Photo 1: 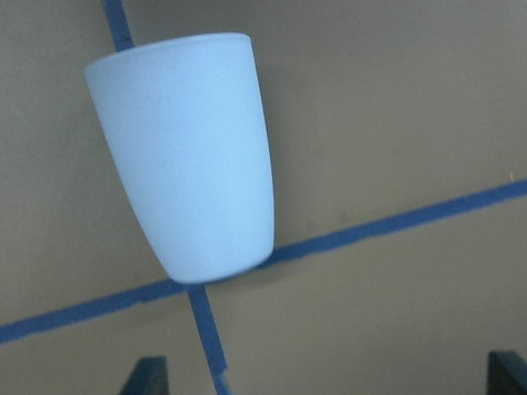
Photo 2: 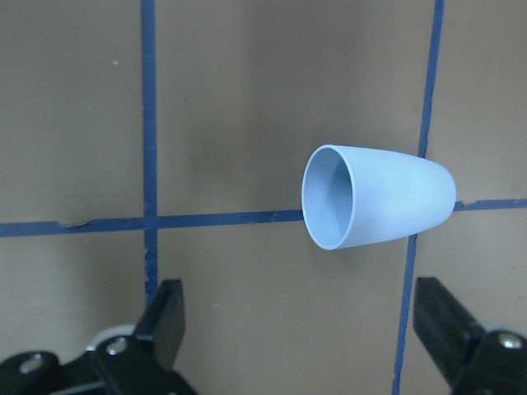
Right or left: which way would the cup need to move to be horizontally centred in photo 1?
right

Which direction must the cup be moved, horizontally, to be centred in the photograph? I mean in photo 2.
left

